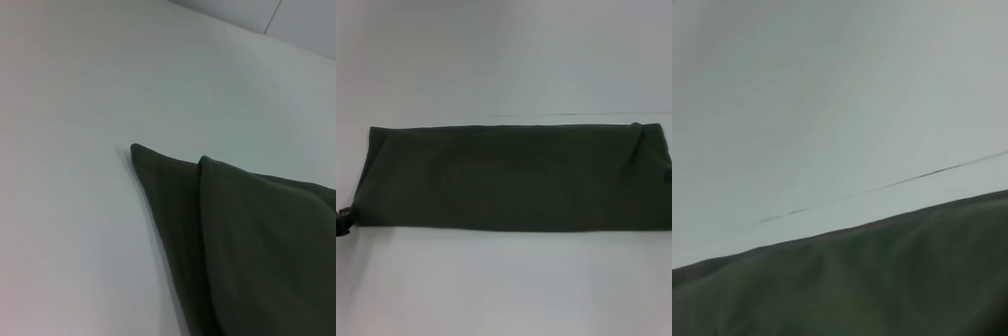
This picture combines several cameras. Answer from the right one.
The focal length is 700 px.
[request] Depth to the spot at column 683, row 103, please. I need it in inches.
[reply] around 30.8 in
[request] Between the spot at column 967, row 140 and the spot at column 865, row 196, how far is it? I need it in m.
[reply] around 0.075 m
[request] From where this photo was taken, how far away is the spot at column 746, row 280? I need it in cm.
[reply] around 46.8 cm
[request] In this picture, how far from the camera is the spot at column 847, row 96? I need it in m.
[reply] around 0.564 m
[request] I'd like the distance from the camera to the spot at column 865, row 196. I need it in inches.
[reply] around 18.0 in
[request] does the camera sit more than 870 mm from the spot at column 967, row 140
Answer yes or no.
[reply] no
